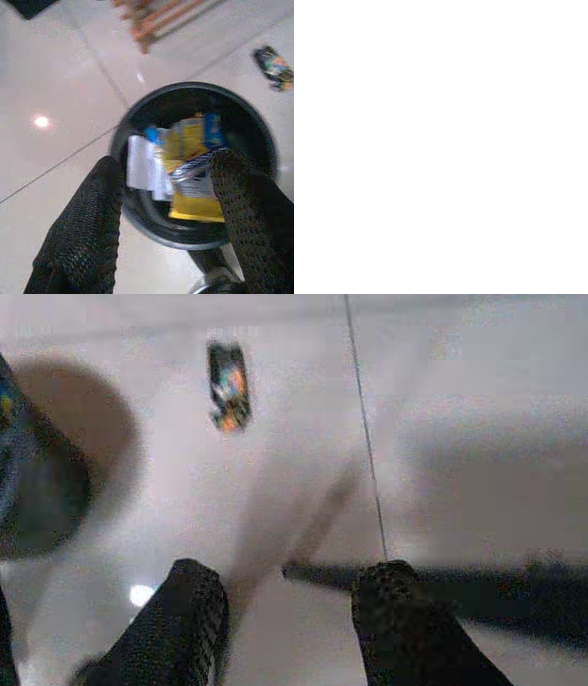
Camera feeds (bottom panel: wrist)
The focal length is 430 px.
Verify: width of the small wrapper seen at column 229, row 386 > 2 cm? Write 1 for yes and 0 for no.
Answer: 1
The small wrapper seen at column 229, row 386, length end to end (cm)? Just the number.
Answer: 12.6
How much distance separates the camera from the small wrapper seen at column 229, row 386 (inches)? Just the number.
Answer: 23.9
